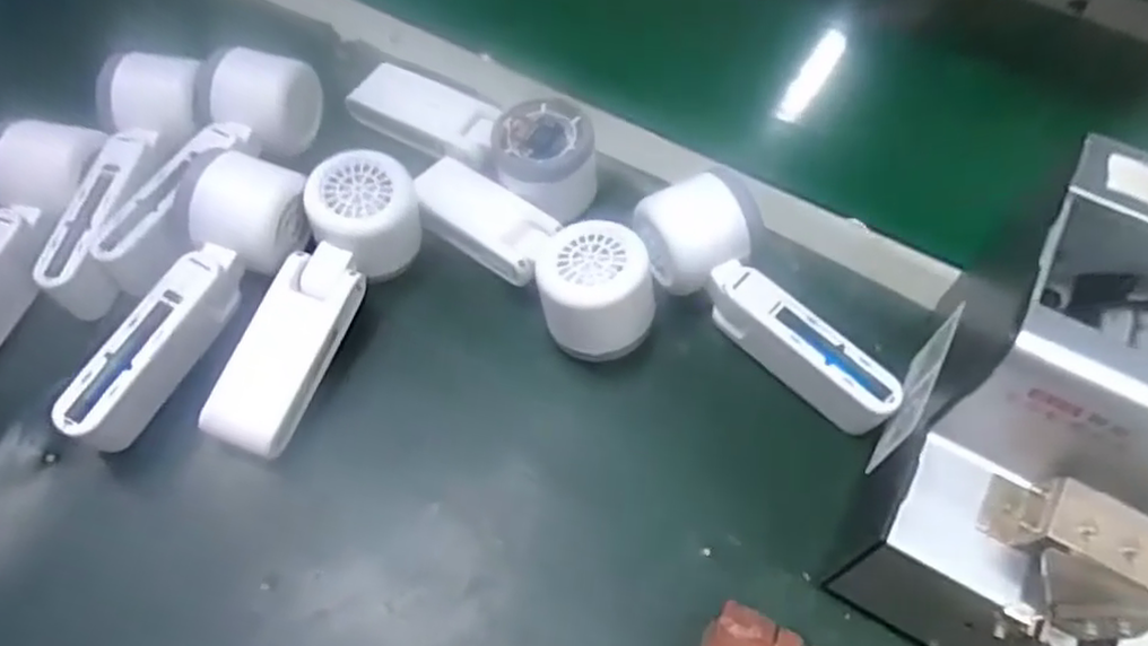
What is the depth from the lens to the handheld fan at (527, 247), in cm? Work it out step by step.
Opposite edges: (440, 159), (643, 339)
Actual size across the view ≈ 15.2 cm
Size in pixels = √((643 − 440)² + (339 − 159)²) = 271 px
Focal length ≈ 760 px
Distance = focal length × actual size / size in pixels = 760 × 15.2 / 271 = 42.6 cm
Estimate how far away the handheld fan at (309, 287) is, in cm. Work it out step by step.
Opposite edges: (389, 155), (253, 453)
Actual size across the view ≈ 17.2 cm
Size in pixels = √((389 − 253)² + (453 − 155)²) = 328 px
Distance = focal length × actual size / size in pixels = 760 × 17.2 / 328 = 39.9 cm
